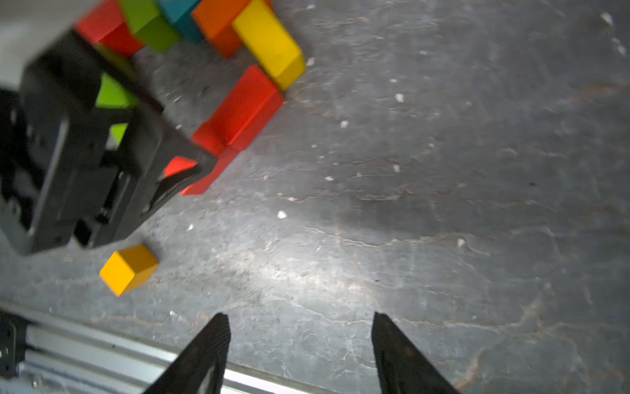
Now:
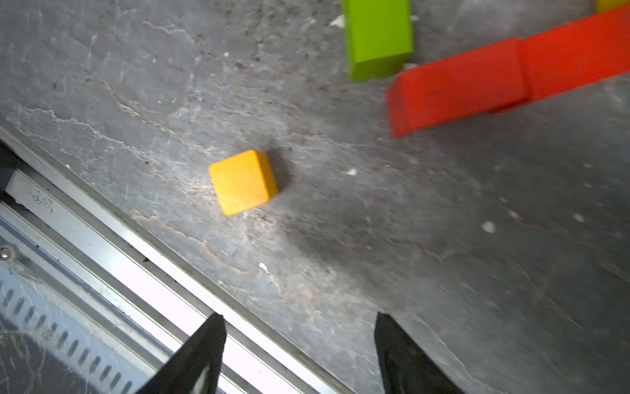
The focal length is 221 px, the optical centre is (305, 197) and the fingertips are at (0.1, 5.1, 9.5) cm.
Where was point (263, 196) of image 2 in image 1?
[131, 274]
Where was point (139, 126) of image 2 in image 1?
[76, 265]
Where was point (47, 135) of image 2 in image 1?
[35, 297]
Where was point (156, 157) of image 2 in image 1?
[90, 278]
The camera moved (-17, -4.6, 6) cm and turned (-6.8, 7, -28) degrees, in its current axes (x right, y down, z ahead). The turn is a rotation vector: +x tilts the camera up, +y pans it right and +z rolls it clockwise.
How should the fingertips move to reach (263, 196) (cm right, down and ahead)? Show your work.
Same point in image 1: (131, 274)
Lens distortion: small
Without the rotation = (131, 274) rotated by (6.8, -7, 28) degrees = (74, 148)
Disparity in x = 74 - 263 = -189 px
Pixels from centre = 74 - 305 = -231 px
Depth = (focal length * move right - pixels from centre * move ahead) / disparity = (221 * (-17) - (-231) * 6) / (-189) = (-3757 - (-1386)) / (-189) = -2371 / (-189) = 12.5 cm
Right of the camera = (x - centre x) * depth / focal length = (263 - 305) * 12.5 / 221 = -2.4 cm
Down from the camera = (y - centre y) * depth / focal length = (196 - 197) * 12.5 / 221 = -0.1 cm
Offset = (right, down, depth) - fingertips = (-2.4, -0.1, 12.5) - (0.1, 5.1, 9.5) = (-2.5, -5.2, 3.0) cm
Between the fingers? no
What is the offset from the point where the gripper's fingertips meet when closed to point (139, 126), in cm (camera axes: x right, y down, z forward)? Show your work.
Same point in image 1: (76, 265)
Lens distortion: small
Without the rotation = (76, 265) rotated by (6.8, -7, 28) degrees = (12, 107)
Disparity in x = 12 - 139 = -127 px
Pixels from centre = 12 - 305 = -293 px
Depth = (focal length * move right - pixels from centre * move ahead) / disparity = (221 * (-17) - (-293) * 6) / (-127) = (-3757 - (-1758)) / (-127) = -1999 / (-127) = 15.7 cm
Right of the camera: about -11.8 cm
Down from the camera: about -4.7 cm
Offset = (right, down, depth) - fingertips = (-11.8, -4.7, 15.7) - (0.1, 5.1, 9.5) = (-11.9, -9.8, 6.2) cm
Between the fingers? no
